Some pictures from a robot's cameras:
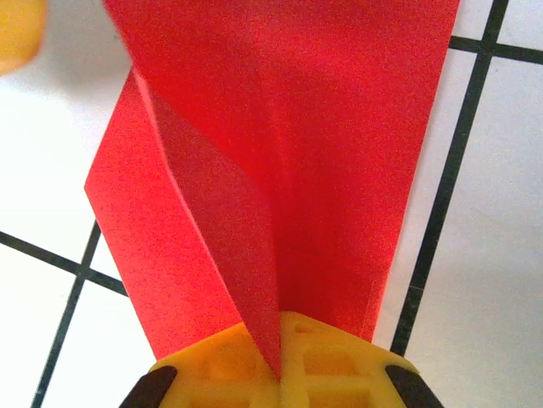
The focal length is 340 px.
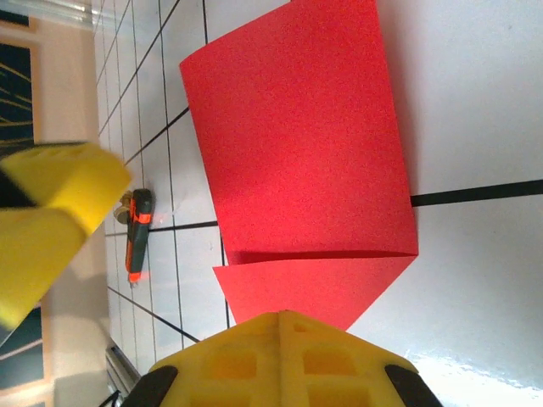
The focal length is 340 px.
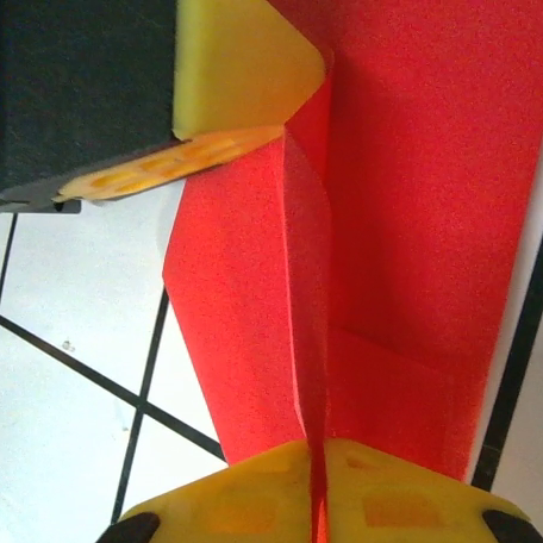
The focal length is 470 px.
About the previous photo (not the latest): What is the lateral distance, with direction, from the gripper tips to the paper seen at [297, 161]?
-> right: 0.01 m
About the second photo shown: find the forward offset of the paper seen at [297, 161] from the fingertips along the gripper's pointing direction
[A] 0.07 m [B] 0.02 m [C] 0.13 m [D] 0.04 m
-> A
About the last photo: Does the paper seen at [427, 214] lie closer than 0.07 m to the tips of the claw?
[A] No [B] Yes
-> B
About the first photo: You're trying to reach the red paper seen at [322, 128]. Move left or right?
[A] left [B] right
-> B
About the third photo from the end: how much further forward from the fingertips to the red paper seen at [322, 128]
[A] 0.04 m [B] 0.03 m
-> B
